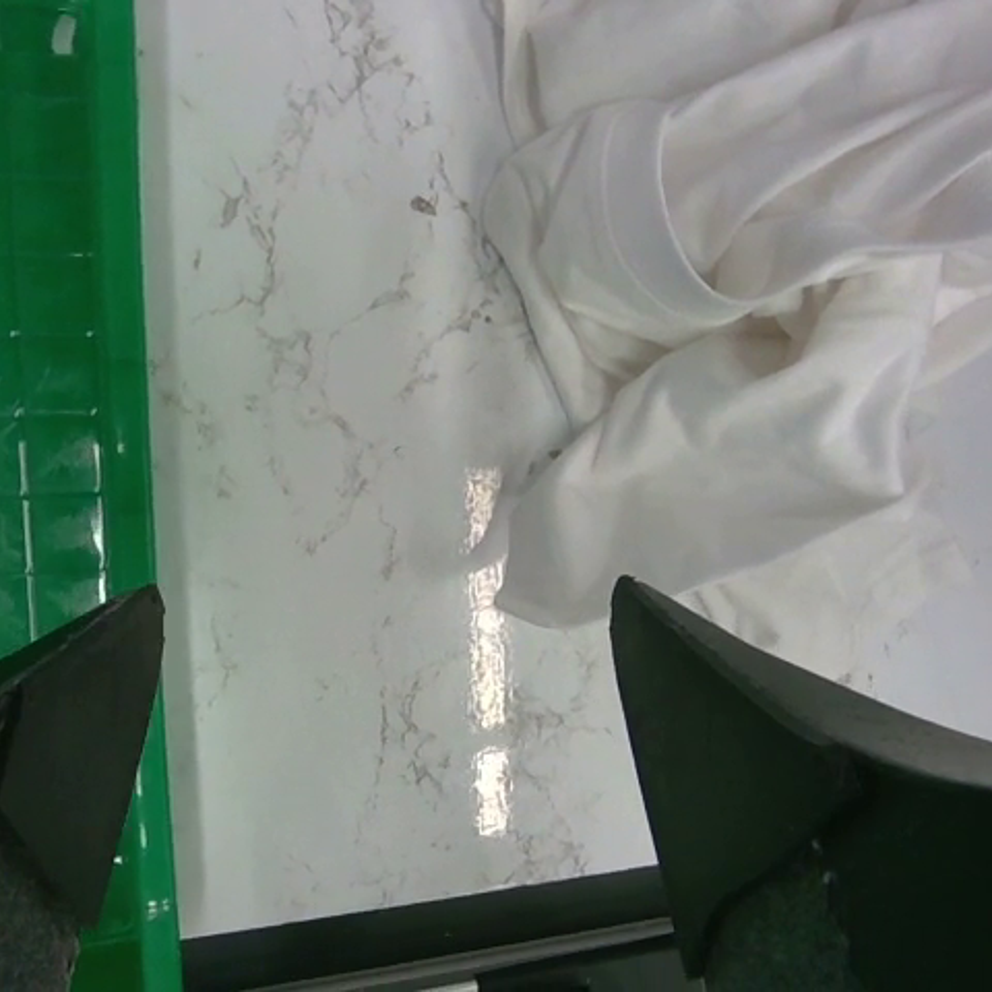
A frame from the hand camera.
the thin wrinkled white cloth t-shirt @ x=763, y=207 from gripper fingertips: 0.179 m.
